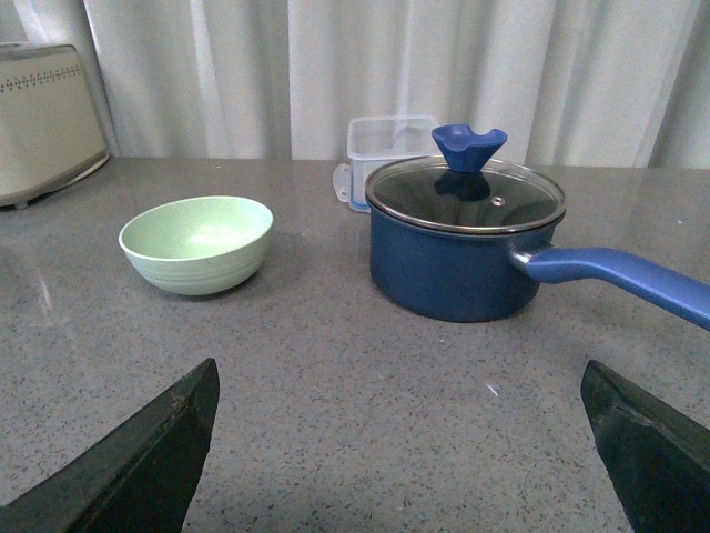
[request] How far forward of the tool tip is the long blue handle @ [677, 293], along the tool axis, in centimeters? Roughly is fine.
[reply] 12
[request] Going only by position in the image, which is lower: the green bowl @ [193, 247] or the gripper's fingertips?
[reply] the gripper's fingertips
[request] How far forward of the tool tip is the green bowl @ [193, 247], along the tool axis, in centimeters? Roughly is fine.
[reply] 32
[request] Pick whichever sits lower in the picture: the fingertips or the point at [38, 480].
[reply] the point at [38, 480]
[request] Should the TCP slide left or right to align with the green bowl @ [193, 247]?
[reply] left
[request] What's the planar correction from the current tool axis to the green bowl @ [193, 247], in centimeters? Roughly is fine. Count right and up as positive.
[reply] -17, -13
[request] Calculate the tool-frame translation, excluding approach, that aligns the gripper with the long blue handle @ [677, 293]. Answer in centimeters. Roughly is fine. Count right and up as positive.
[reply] 17, -6
